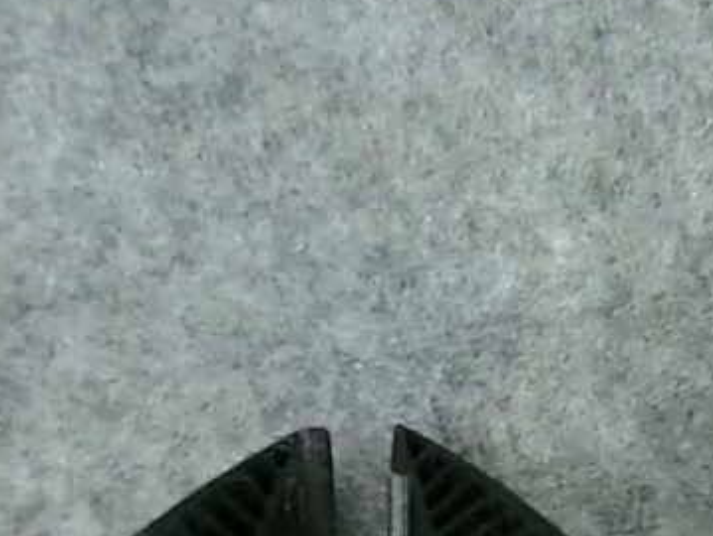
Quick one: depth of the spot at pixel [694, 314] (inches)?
The depth is 5.6 in.

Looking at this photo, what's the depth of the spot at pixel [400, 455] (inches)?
I'd estimate 4.9 in.

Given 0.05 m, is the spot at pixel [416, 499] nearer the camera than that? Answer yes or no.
no

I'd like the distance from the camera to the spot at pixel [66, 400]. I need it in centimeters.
Looks like 13.1 cm.

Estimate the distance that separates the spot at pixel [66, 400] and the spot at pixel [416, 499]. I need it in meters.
~0.054 m

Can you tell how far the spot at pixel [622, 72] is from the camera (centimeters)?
Looks like 14.2 cm.

